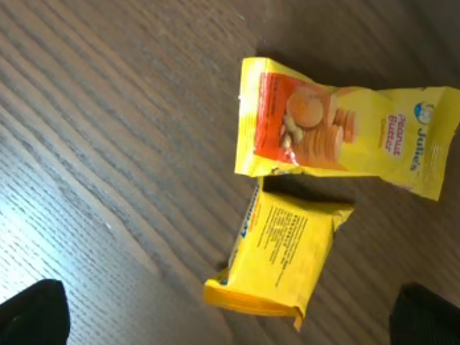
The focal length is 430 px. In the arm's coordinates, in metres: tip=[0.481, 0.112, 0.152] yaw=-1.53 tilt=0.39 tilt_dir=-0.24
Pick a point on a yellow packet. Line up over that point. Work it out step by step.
Yellow packet: at (319, 130)
Going straight down, the gripper lands at: (193, 187)
Gap right in the picture ~ 0.065 m
Gap up in the picture ~ 0.035 m
Picture right, in the arm's axes = (cos(yaw), sin(yaw)) = (cos(-1.53), sin(-1.53)) = (0.041, -0.999)
Picture up, in the arm's axes = (-sin(yaw), cos(yaw)) = (0.999, 0.041)
Move = gap right * picture right + gap up * picture up = 0.065 * (0.041, -0.999) + 0.035 * (0.999, 0.041) = (0.038, -0.064) m
New position = tip + move = (0.481, 0.112) + (0.038, -0.064) = (0.519, 0.048) m
Length of the move = sqrt(0.038**2 + (-0.064)**2) = 0.074 m
Lined up before moving (within 0.02 m)? 0.074 >= 0.02, so no
